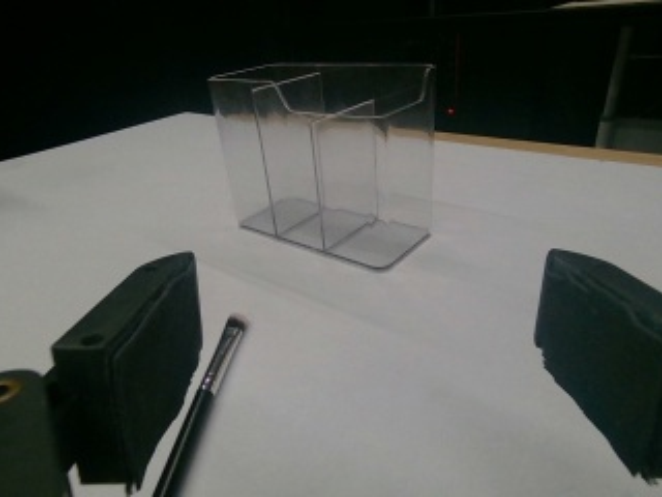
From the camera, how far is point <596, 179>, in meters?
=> 0.351 meters
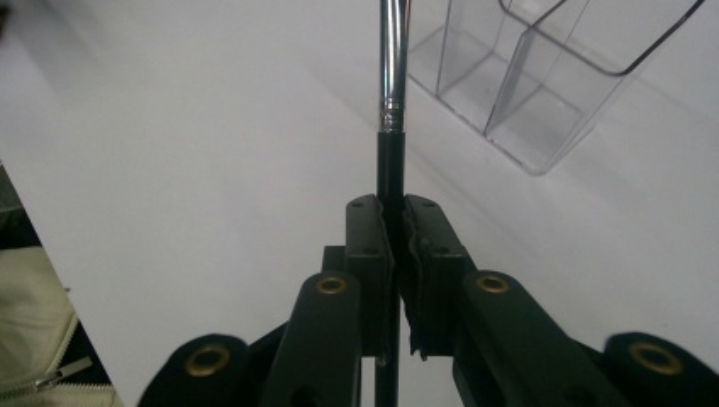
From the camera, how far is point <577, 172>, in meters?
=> 0.219 meters
